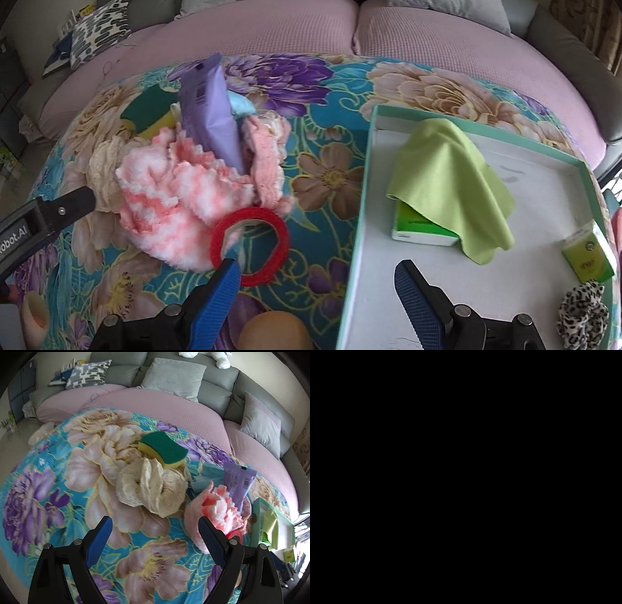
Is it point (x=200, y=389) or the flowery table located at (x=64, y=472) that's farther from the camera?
point (x=200, y=389)
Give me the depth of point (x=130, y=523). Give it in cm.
17.4 centimeters
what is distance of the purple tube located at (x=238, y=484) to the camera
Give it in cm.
15.1 centimeters
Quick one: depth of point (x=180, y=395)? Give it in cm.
55.6 centimeters
